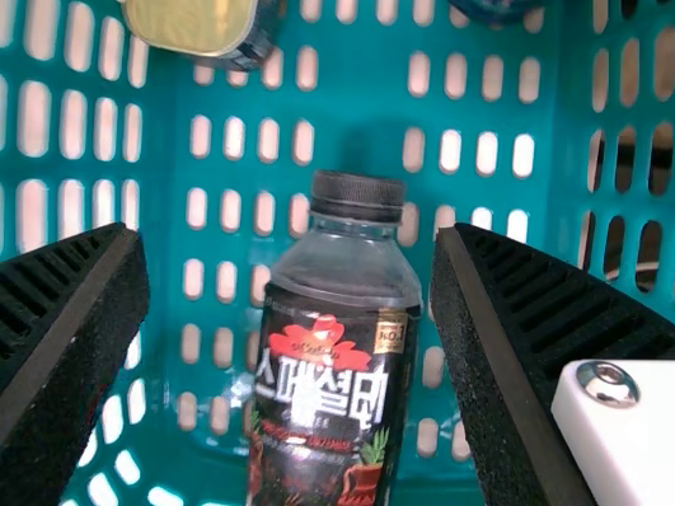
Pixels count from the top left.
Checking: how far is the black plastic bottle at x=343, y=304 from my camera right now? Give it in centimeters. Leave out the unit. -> 18.7
